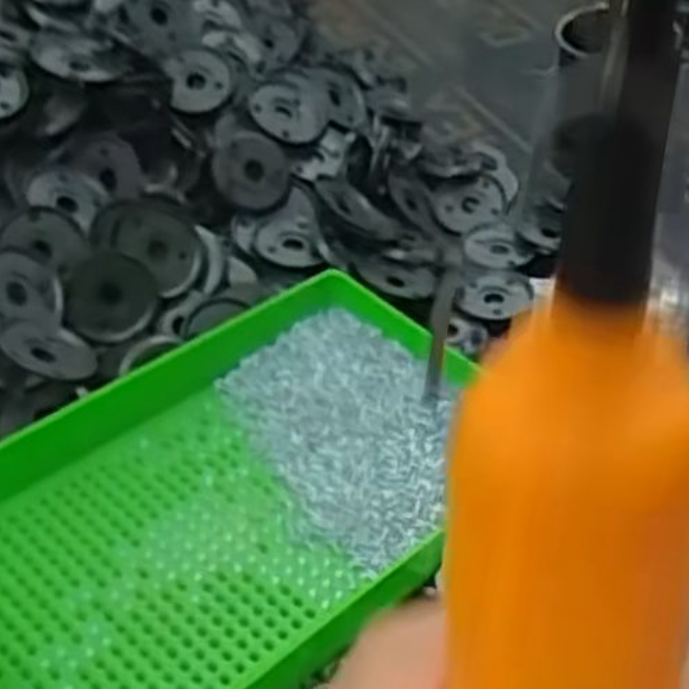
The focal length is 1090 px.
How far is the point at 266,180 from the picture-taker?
23.16 inches

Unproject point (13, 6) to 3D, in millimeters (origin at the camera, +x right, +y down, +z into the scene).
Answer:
(-173, -177, 606)

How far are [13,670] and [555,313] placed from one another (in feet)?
1.04

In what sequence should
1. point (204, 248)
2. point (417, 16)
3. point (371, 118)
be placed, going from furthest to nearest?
point (417, 16), point (371, 118), point (204, 248)

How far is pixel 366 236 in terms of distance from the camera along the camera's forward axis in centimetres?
58.1

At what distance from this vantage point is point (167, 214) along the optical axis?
1.772ft

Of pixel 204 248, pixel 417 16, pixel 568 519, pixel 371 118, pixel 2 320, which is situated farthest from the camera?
pixel 417 16

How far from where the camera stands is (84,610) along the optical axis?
407mm

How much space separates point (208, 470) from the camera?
0.46 m

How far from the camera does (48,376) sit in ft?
1.55

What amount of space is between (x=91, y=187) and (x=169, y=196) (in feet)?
0.12

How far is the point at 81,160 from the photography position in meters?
0.55

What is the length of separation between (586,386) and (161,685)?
0.982 feet

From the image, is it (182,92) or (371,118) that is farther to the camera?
(371,118)

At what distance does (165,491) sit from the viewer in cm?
45.2

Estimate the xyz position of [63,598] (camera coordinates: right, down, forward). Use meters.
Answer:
(-0.105, 0.096, 0.411)

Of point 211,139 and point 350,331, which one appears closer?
point 350,331

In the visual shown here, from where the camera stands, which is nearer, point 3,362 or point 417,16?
point 3,362

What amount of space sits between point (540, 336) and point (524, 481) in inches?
0.70

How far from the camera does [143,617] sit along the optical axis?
0.41 m

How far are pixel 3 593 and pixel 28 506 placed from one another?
0.134 feet

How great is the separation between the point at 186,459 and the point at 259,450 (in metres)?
0.03

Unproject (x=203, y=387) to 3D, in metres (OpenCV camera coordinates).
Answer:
(-0.063, 0.020, 0.498)
